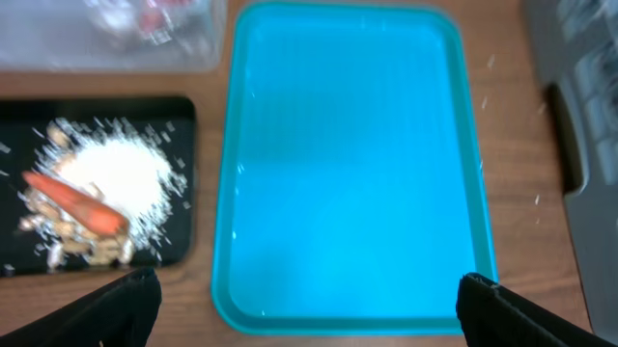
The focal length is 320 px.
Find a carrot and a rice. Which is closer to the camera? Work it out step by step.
Carrot: at (75, 200), depth ≈ 30.3 cm
Rice: at (121, 169), depth ≈ 35.2 cm
Compare the depths: 30.3 < 35.2
Closer to the camera: carrot
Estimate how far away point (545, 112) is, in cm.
42.0
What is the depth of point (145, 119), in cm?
37.5
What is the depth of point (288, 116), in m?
0.390
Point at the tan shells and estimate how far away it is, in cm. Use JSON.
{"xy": [77, 246], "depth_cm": 31.9}
